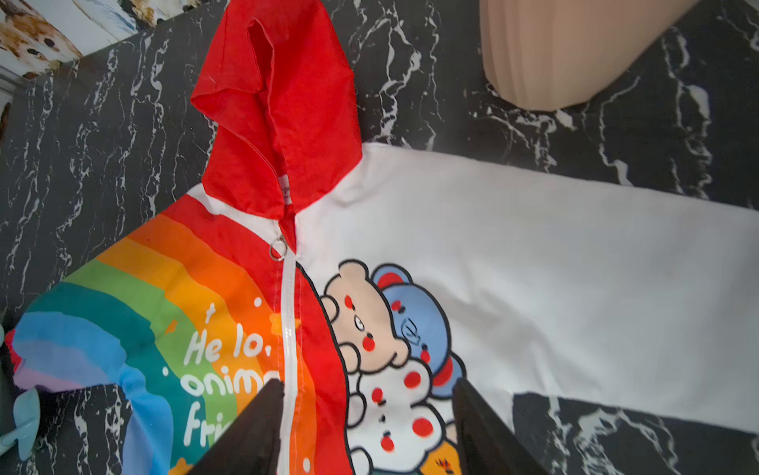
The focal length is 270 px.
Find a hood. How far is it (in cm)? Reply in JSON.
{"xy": [275, 88], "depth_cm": 25.9}
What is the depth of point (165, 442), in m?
0.258
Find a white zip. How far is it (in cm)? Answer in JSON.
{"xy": [288, 271], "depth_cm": 26.3}
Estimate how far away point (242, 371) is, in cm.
25.9
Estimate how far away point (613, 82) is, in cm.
21.9
